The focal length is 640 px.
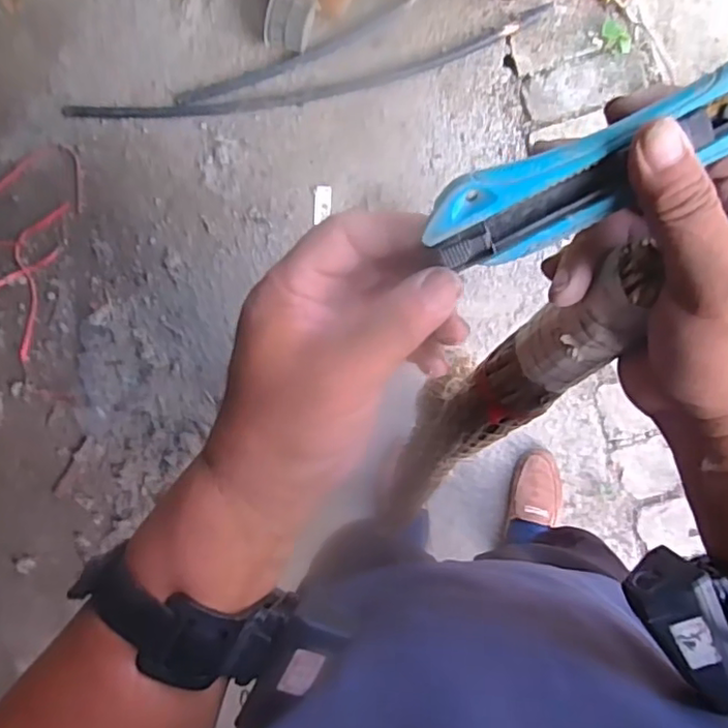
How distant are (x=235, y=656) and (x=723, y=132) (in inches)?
11.45

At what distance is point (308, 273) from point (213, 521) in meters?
0.109

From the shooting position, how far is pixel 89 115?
132.1 centimetres

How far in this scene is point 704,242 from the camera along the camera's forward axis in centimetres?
21.0

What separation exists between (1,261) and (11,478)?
17.43 inches

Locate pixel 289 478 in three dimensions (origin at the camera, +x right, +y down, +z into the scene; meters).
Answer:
(-0.030, 0.048, 0.264)

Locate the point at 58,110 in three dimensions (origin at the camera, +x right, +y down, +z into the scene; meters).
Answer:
(-0.596, -0.497, 1.329)

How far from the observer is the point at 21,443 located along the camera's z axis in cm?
135.9

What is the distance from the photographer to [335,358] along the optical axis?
25.0 centimetres

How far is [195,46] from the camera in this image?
4.254 ft

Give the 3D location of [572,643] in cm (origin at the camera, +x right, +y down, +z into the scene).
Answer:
(10.9, 14.5, 31.5)

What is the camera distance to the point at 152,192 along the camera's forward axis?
1312mm

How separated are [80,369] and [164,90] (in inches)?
22.80

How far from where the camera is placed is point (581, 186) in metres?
0.234

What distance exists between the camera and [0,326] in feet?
4.402

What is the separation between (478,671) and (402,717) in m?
0.054

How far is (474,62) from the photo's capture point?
1.236 m

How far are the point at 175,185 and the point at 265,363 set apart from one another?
3.794 feet
